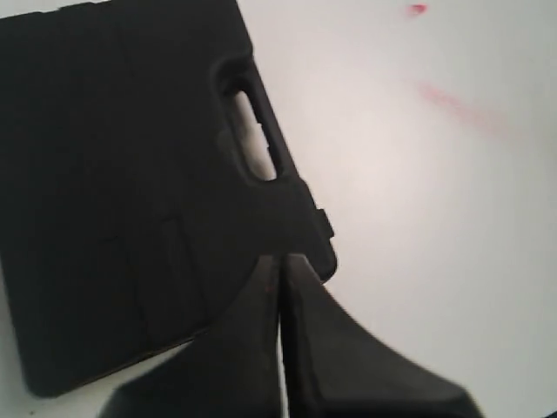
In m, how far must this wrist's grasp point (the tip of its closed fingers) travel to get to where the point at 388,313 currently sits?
0.279

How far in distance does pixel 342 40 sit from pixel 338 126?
0.320 feet

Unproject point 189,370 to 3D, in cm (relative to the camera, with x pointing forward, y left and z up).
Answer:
(6.3, 1.3, -2.6)

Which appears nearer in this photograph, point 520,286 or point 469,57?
point 520,286

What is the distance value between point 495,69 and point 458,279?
0.776 feet

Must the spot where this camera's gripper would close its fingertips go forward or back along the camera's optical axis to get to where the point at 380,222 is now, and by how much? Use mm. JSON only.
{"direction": "forward", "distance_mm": 274}

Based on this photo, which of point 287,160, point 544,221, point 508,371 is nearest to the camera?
point 287,160

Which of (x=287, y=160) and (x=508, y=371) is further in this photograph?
(x=508, y=371)

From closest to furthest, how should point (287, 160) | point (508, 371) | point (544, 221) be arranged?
1. point (287, 160)
2. point (508, 371)
3. point (544, 221)

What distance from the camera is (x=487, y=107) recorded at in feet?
1.485

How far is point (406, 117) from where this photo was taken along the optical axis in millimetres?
432

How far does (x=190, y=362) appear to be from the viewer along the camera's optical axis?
0.217ft

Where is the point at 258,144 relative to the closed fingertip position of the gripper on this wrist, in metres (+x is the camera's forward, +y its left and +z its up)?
(0.276, 0.019, 0.074)

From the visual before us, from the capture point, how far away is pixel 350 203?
394 mm

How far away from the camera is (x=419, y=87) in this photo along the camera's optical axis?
444 mm

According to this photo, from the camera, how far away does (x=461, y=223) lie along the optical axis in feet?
1.340

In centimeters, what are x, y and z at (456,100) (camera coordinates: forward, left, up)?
(44.8, -18.6, 9.3)

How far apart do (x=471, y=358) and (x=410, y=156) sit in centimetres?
18.8

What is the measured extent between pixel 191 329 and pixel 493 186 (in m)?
0.327

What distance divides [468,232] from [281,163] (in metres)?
0.205

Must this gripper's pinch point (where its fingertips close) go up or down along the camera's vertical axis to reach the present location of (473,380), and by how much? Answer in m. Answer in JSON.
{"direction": "down", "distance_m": 0.131}

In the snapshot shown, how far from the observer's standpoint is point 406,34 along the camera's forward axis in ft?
1.511

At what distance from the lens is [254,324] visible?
80mm

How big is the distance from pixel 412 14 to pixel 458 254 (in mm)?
261

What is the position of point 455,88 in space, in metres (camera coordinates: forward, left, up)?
(0.452, -0.187, 0.106)

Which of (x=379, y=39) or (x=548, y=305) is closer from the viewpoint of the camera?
(x=548, y=305)

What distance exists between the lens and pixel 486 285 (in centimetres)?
39.5
